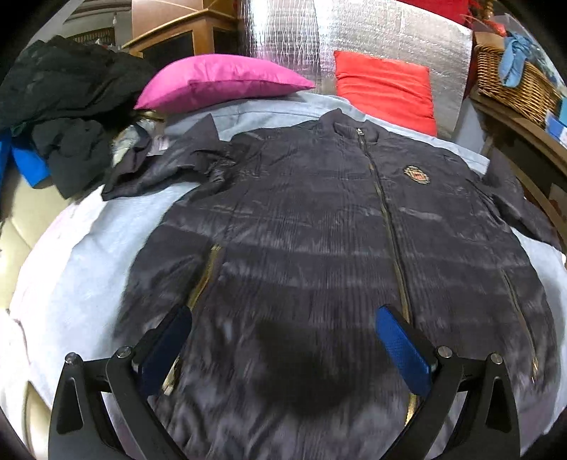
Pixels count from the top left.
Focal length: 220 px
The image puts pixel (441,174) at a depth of 298 millimetres.
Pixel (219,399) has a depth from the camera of 108 millimetres.
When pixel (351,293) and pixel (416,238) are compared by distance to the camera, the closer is pixel (351,293).
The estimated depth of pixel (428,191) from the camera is 262 millimetres.
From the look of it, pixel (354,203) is 244 millimetres from the camera.
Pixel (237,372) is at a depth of 121 millimetres.
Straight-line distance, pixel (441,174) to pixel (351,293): 308 millimetres.
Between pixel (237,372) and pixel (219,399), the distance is 24 millimetres.
